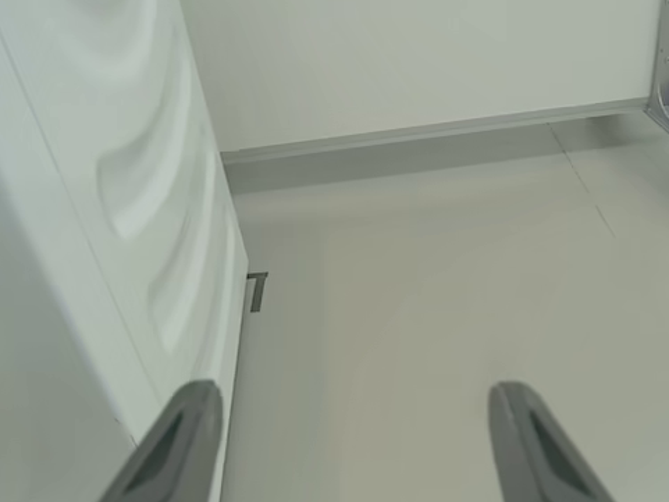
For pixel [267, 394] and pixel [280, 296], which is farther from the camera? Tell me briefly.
Pixel [280, 296], it's more distant.
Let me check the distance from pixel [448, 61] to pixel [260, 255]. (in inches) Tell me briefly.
Roughly 12 inches in a straight line.
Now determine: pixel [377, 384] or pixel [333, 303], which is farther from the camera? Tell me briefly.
The farther one is pixel [333, 303].
